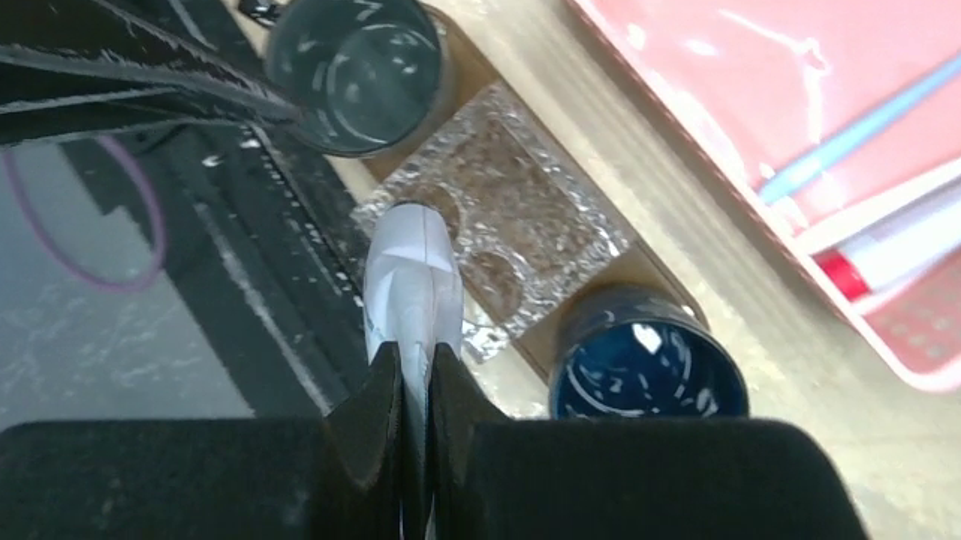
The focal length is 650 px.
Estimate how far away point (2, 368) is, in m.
0.490
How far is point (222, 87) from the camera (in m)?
0.144
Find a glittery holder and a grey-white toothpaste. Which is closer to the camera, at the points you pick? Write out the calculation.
Glittery holder: pixel (502, 205), depth ≈ 31.3 cm
Grey-white toothpaste: pixel (412, 278), depth ≈ 16.8 cm
Compare the depths: 16.8 < 31.3
Closer to the camera: grey-white toothpaste
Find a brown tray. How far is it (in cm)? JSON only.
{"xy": [648, 272], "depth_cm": 37.8}
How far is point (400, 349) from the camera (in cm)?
13.3
